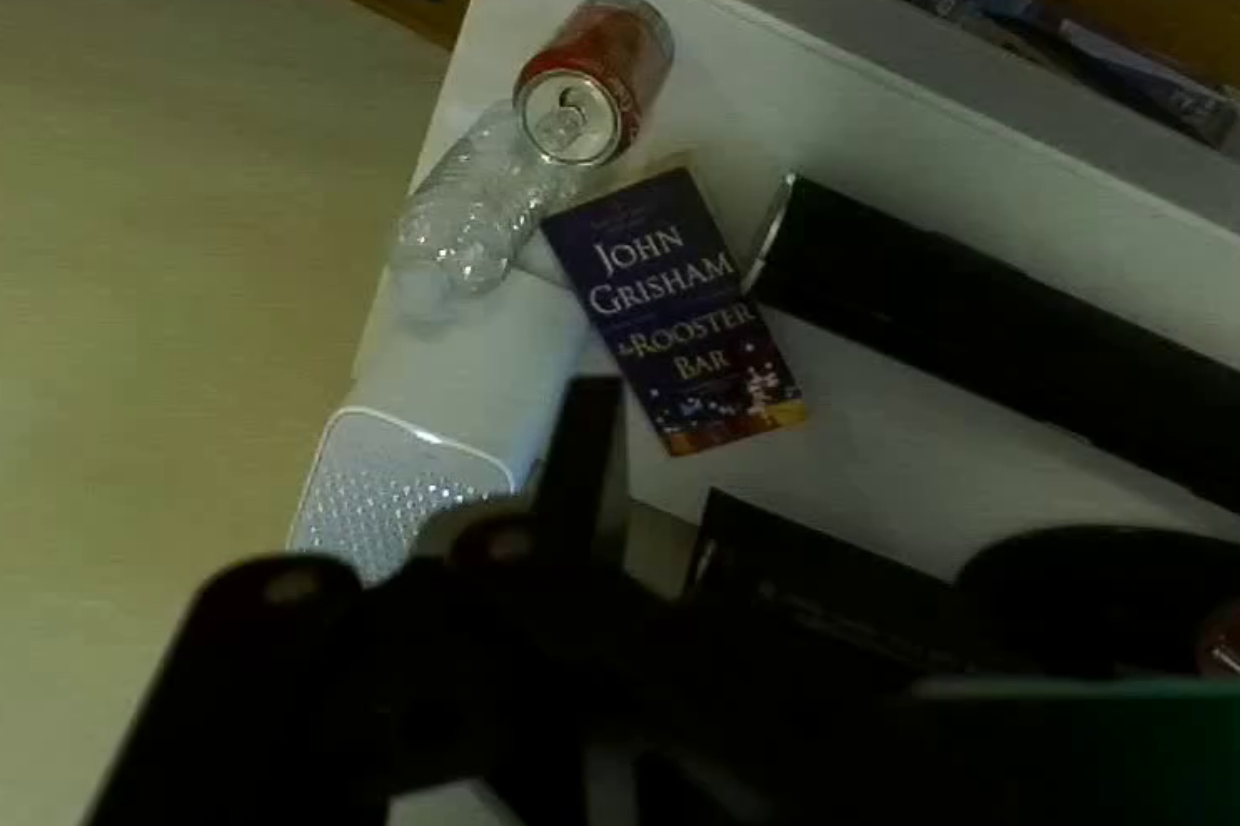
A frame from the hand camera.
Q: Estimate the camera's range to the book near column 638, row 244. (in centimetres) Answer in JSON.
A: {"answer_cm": 75.6}
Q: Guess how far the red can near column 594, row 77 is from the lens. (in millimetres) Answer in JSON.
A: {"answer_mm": 610}
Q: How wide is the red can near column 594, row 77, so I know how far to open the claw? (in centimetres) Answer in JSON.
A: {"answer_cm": 6.1}
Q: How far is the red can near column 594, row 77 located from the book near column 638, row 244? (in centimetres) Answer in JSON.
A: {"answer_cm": 16.7}
